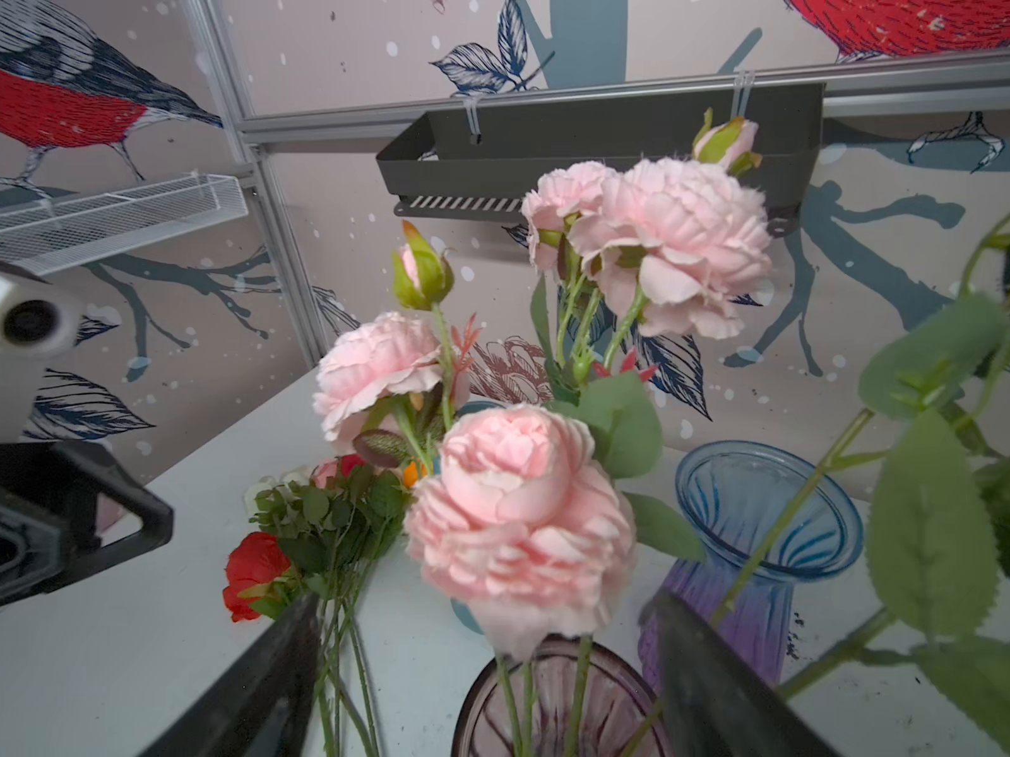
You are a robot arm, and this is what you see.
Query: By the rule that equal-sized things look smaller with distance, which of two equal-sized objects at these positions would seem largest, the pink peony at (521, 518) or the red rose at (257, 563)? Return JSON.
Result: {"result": "the pink peony"}
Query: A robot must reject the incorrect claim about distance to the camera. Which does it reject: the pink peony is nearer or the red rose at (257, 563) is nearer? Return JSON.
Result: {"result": "the red rose is nearer"}
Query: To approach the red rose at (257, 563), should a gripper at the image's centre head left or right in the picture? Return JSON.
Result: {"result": "left"}
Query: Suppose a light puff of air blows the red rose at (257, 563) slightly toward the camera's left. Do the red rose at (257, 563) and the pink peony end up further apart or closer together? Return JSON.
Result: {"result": "further apart"}
